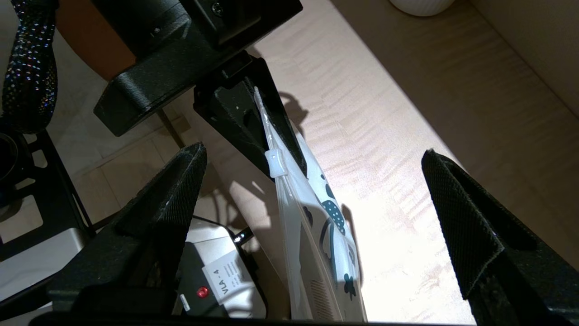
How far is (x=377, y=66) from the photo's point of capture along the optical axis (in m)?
0.322

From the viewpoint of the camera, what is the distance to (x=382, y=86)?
0.316 m

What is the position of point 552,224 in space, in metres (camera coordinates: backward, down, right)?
(-0.280, 0.060, 0.255)

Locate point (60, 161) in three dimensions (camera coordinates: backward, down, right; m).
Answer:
(-0.486, -0.002, -0.388)

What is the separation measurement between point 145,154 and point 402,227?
3.555 feet

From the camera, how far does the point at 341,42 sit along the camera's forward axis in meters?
0.328

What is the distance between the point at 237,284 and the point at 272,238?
0.536 meters

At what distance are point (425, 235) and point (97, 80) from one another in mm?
1396

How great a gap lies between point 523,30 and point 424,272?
0.280 m

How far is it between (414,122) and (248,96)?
0.206m

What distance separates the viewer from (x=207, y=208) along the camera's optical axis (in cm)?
107.4

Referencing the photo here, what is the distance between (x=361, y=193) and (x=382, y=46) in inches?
6.73

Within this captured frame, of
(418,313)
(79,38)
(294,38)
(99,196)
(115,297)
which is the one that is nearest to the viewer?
(115,297)

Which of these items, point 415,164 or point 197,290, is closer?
point 415,164

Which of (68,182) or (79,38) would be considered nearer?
(68,182)

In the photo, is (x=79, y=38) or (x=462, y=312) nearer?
(x=462, y=312)

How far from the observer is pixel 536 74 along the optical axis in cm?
32.4

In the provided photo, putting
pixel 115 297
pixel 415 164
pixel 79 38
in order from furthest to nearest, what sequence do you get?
pixel 79 38 > pixel 415 164 > pixel 115 297

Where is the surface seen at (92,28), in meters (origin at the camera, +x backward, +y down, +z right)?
(-0.689, -0.321, -0.474)

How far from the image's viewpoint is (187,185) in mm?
96

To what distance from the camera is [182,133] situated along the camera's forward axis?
3.771 feet

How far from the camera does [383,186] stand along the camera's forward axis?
286 mm

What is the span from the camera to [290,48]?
32.4 cm
